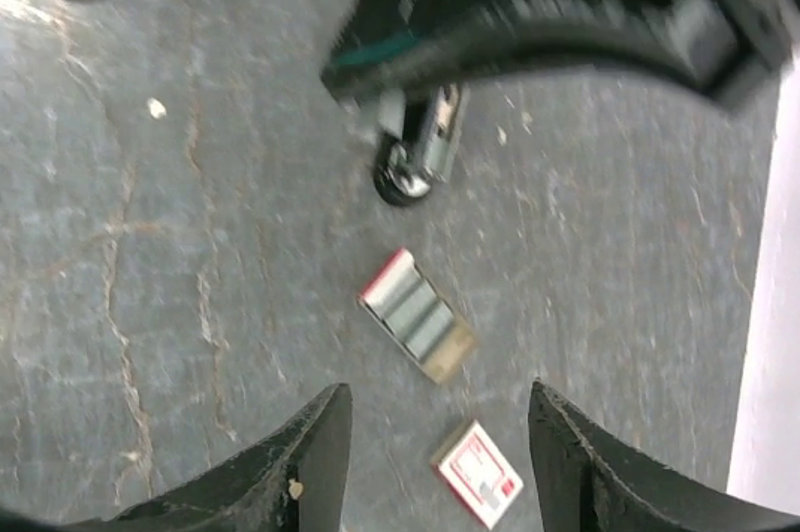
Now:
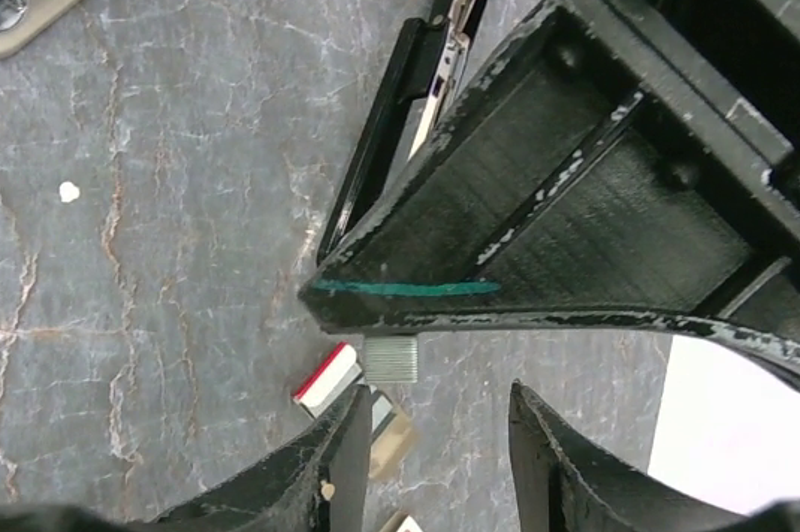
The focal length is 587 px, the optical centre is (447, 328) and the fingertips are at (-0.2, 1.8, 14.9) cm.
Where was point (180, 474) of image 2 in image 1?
[261, 362]
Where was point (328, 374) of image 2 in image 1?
[387, 280]
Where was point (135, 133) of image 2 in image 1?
[207, 58]
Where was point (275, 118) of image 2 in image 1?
[326, 44]
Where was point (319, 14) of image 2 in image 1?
out of view
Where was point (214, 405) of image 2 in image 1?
[288, 302]
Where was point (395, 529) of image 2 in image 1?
[464, 433]
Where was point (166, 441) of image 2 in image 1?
[248, 331]
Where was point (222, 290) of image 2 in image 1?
[289, 198]
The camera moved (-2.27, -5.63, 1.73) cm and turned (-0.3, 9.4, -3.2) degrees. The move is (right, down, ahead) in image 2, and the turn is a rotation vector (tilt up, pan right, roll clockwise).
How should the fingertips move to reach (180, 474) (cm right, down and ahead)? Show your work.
Same point in image 1: (261, 362)
Lens distortion: small
Corrected for the turn = (261, 362) rotated by (0.3, -9.4, 3.2) degrees = (147, 347)
Disparity in y = 347 - 474 = -127 px
Pixels from centre = 347 - 328 = 19 px
Depth = (focal length × move down - pixels from centre × move ahead) / disparity = (587 × (-5.63) - 19 × 1.73) / (-127) = (-3304.81 - 32.87) / (-127) = -3337.68 / (-127) = 26.3 cm
Right of the camera ≈ -12.1 cm
Down from the camera ≈ 6.6 cm
Offset = (right, down, depth) - fingertips = (-12.1, 6.6, 26.3) - (-0.2, 1.8, 14.9) = (-11.9, 4.8, 11.4) cm
If I closed now, would that point be between the fingertips? no
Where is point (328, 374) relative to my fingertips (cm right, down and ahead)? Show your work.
Same point in image 1: (387, 280)
Lens distortion: small
Corrected for the turn = (387, 280) rotated by (0.3, -9.4, 3.2) degrees = (290, 269)
Disparity in y = 269 - 374 = -105 px
Pixels from centre = 269 - 328 = -59 px
Depth = (focal length × move down - pixels from centre × move ahead) / disparity = (587 × (-5.63) - (-59) × 1.73) / (-105) = (-3304.81 - (-102.07)) / (-105) = -3202.74 / (-105) = 30.5 cm
Right of the camera = (x - centre x) × depth / focal length = (328 - 447) × 30.5 / 587 = -6.2 cm
Down from the camera = (y - centre y) × depth / focal length = (374 - 328) × 30.5 / 587 = 2.4 cm
Offset = (right, down, depth) - fingertips = (-6.2, 2.4, 30.5) - (-0.2, 1.8, 14.9) = (-6.0, 0.6, 15.6) cm
If I closed now, would that point be between the fingertips? no
